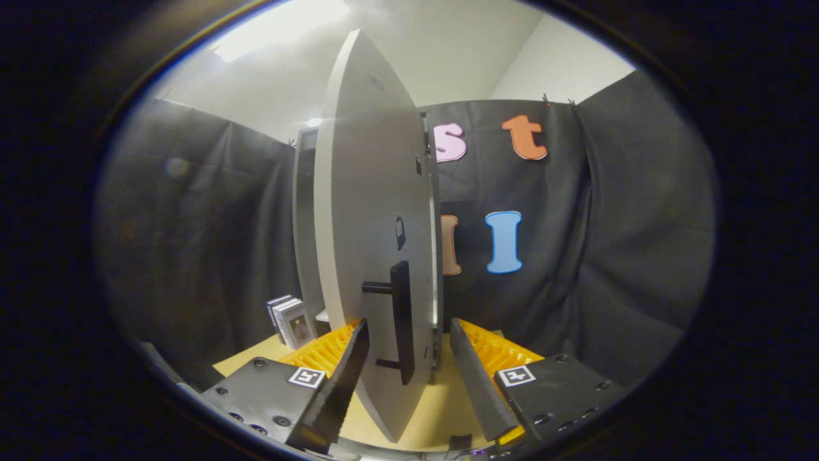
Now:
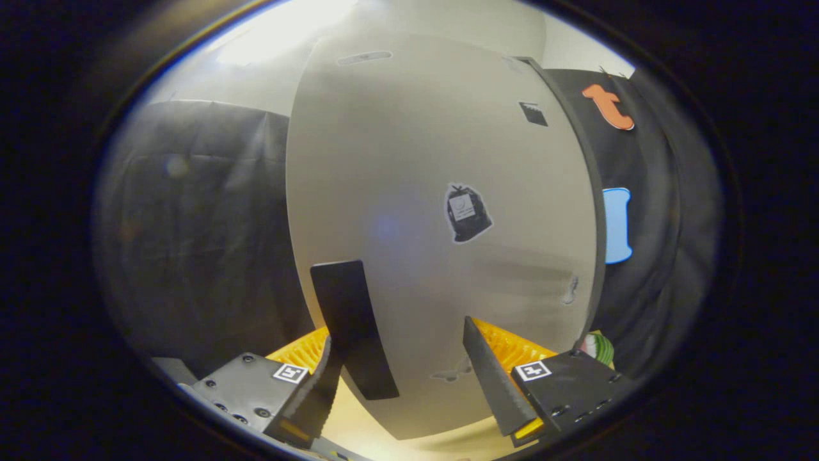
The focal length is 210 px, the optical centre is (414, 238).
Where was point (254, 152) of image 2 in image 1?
[216, 158]
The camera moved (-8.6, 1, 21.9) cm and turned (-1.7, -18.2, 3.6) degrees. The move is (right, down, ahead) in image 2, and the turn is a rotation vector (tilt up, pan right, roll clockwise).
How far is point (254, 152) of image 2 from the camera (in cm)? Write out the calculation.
In image 1: (216, 158)
Lens distortion: too large to triangulate
Depth by eye: about 57.6 cm
